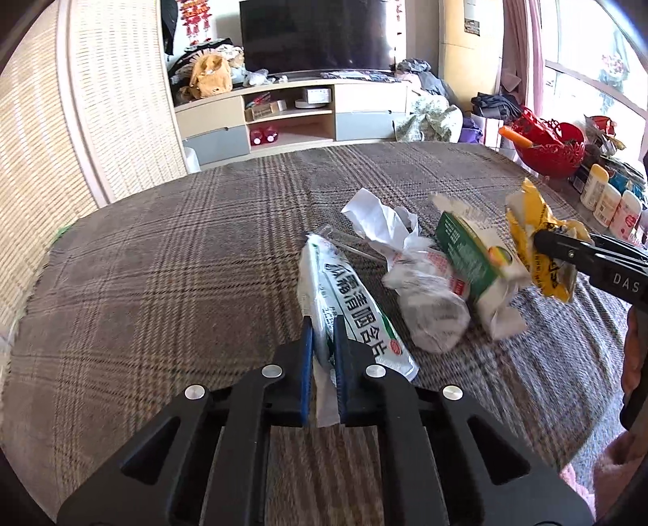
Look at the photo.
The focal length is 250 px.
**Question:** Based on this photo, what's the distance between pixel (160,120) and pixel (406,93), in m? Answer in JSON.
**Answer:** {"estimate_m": 1.326}

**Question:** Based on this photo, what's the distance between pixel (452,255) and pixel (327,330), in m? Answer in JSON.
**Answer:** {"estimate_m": 0.136}

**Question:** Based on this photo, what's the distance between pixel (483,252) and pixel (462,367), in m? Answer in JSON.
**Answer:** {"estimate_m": 0.082}

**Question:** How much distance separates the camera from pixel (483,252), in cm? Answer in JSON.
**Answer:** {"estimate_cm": 15.3}

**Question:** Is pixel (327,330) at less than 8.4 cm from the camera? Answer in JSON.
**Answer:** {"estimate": false}

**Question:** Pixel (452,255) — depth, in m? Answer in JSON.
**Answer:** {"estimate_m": 0.189}

